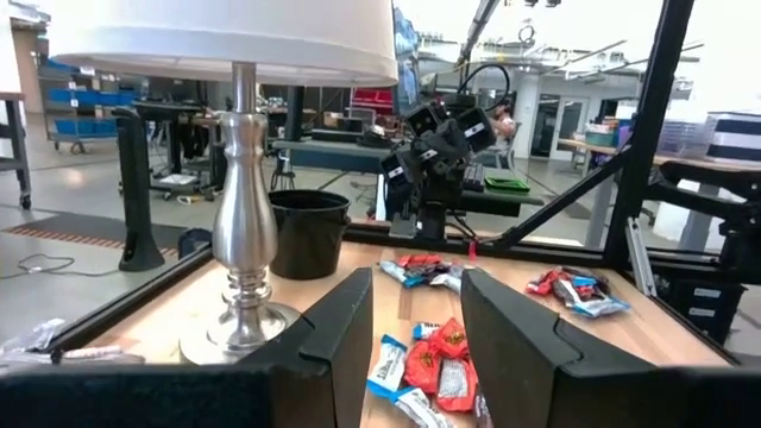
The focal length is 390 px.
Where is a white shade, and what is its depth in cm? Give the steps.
Location: (315, 42)
Edge pixels: (50, 43), (392, 43)
Size in the image = 392 - 50 = 342 px
Physical size ≈ 21.3 cm
Distance = focal length · physical size / size in the image = 390 · 21.3 / 342 = 24.3 cm
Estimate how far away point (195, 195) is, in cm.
426.6
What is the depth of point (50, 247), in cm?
276.4
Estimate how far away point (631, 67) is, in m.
4.955
